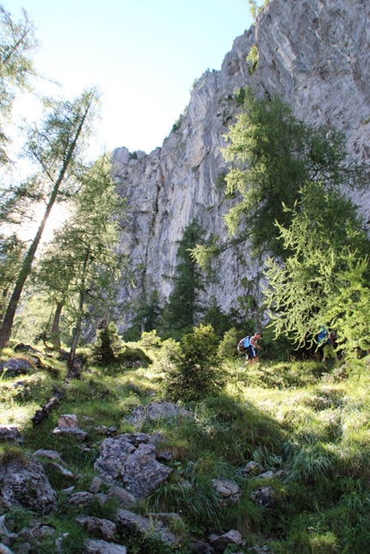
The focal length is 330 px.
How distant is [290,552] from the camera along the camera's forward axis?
146 inches

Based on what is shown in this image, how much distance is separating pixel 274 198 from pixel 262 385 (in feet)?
24.2

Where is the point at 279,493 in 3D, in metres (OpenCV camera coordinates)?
(1.35, 3.09, 4.70)

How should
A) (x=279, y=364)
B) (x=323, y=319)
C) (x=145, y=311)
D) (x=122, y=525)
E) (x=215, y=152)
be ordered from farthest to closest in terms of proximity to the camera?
1. (x=215, y=152)
2. (x=145, y=311)
3. (x=279, y=364)
4. (x=323, y=319)
5. (x=122, y=525)

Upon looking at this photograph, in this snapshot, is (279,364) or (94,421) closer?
(94,421)

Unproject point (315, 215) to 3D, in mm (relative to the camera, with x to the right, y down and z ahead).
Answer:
(3373, -1592, 8516)

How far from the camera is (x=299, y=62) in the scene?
28844mm

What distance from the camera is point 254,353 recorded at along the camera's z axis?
42.1 feet

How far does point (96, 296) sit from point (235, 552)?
9.83 metres

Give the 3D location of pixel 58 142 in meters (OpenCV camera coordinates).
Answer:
(-5.45, -5.83, 14.24)

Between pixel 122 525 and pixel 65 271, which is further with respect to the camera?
pixel 65 271

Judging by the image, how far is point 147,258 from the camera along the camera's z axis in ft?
204

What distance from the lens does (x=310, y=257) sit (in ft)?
27.2

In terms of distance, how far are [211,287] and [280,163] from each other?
23.7 m

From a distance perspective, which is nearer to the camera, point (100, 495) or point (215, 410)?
point (100, 495)

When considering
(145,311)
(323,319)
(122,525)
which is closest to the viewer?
(122,525)

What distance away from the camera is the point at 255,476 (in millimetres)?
5176

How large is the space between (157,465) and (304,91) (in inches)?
1226

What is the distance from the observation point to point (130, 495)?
14.4ft

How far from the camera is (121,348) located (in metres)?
15.0

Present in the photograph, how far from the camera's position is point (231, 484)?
4.88 meters

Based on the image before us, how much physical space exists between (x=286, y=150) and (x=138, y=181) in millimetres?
62925

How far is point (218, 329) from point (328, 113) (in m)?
18.7
